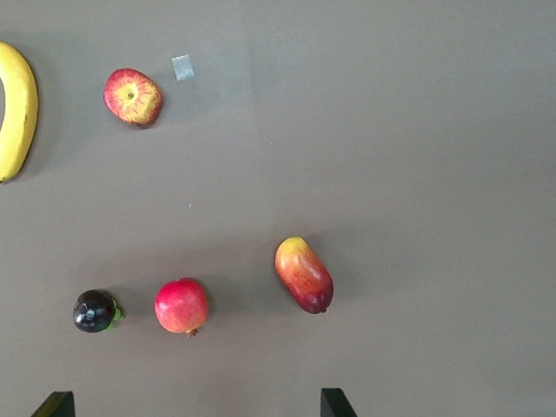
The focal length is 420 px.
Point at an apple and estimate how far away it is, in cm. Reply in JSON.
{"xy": [132, 97], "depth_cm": 52.5}
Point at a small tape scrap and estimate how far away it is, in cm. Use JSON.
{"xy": [182, 68], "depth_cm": 57.3}
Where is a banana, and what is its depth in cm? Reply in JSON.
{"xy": [14, 109], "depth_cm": 55.4}
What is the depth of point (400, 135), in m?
0.598
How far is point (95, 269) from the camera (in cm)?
63.9
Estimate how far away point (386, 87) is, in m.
0.583
